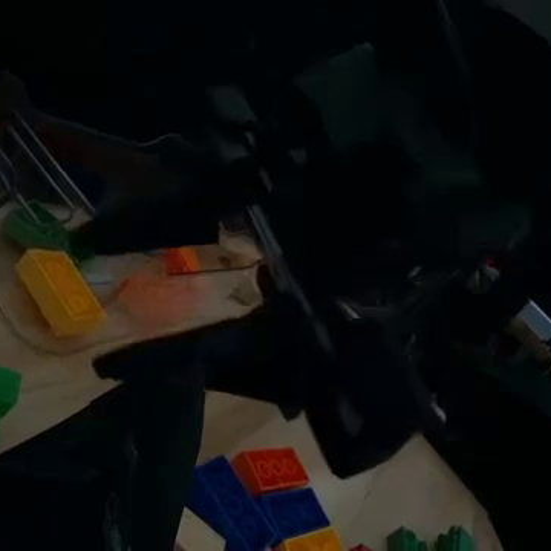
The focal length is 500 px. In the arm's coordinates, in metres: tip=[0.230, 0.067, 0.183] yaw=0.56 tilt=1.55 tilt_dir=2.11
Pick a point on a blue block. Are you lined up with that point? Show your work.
Blue block: at (297, 518)
Where the gripper would land if lowered vertically: below the image
Error right in the image: about 0.164 m
Error up in the image: about 0.177 m
Image right, in the arm's axes = (cos(yaw), sin(yaw)) = (cos(0.56), sin(0.56)) = (0.847, 0.531)
Image up, in the arm's axes = (-sin(yaw), cos(yaw)) = (-0.531, 0.847)
Move = error right * image right + error up * image up = 0.164 * (0.847, 0.531) + 0.177 * (-0.531, 0.847) = (0.045, 0.237) m
Target = tip + move = (0.230, 0.067) + (0.045, 0.237) = (0.275, 0.304) m
Distance to move = sqrt(0.045^2 + 0.237^2) = 0.241 m
Lined up (within 0.02 m)? 0.241 >= 0.02, so no
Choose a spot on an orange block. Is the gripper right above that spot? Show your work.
Orange block: at (270, 469)
Where the gripper would land if lowered vertically: below the image
Error right in the image: about 0.134 m
Error up in the image: about 0.204 m
Image right, in the arm's axes = (cos(yaw), sin(yaw)) = (cos(0.56), sin(0.56)) = (0.847, 0.531)
Image up, in the arm's axes = (-sin(yaw), cos(yaw)) = (-0.531, 0.847)
Move = error right * image right + error up * image up = 0.134 * (0.847, 0.531) + 0.204 * (-0.531, 0.847) = (0.005, 0.244) m
Target = tip + move = (0.230, 0.067) + (0.005, 0.244) = (0.235, 0.311) m
Distance to move = sqrt(0.005^2 + 0.244^2) = 0.244 m
Lined up (within 0.02 m)? 0.244 >= 0.02, so no
